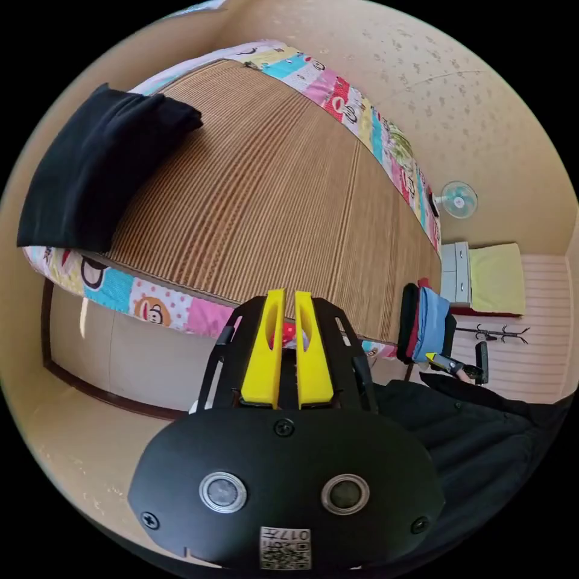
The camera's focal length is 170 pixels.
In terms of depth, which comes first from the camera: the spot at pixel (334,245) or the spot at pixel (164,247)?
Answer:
The spot at pixel (164,247).
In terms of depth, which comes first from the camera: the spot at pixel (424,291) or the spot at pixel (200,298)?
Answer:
The spot at pixel (200,298).
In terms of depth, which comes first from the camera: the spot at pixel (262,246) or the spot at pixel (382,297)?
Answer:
The spot at pixel (262,246).
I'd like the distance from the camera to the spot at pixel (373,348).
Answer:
0.489 m.
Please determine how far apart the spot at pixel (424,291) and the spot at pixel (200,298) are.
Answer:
0.697 m.
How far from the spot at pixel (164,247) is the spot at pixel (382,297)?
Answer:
0.584 m.
